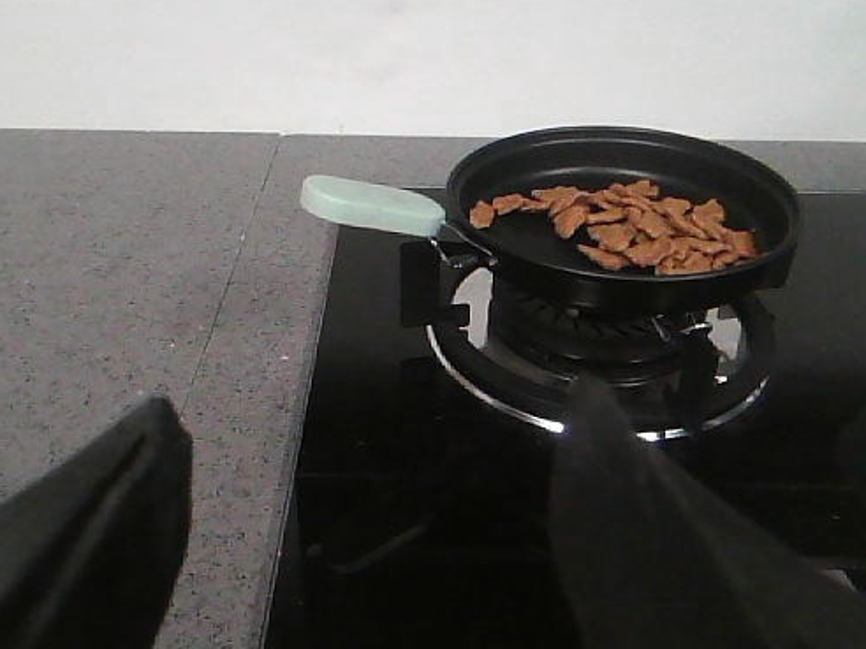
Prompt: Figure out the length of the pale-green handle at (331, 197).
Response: Probably 0.062 metres.

